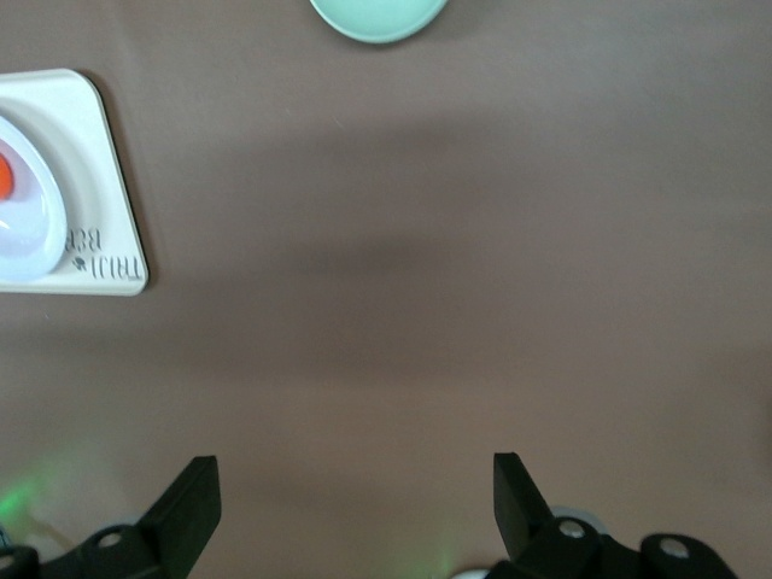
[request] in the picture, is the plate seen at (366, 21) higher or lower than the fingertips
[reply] Higher.
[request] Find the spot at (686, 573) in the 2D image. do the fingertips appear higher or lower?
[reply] Higher.
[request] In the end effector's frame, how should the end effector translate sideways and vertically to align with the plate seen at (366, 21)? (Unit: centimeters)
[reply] Left: 0.7 centimetres; up: 26.9 centimetres.
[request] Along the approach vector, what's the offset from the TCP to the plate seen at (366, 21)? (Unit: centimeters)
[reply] Approx. 28.1 centimetres.
